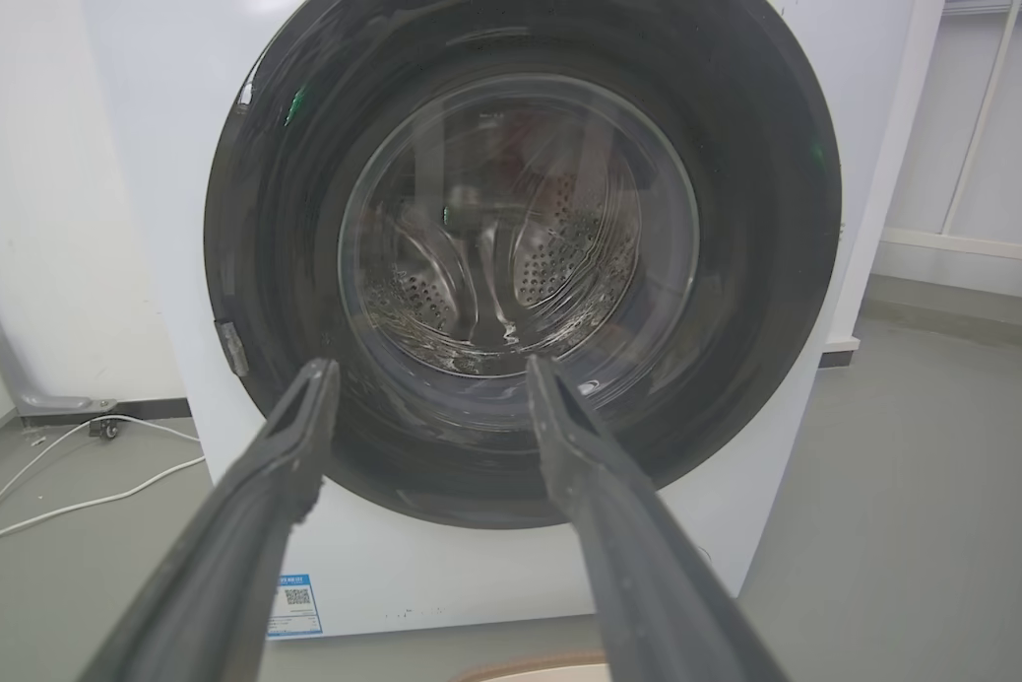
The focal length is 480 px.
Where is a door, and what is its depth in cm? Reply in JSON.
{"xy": [761, 247], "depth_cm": 37.8}
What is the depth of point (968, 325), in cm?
128.7
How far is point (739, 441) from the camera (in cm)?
49.6
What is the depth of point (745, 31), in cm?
30.6
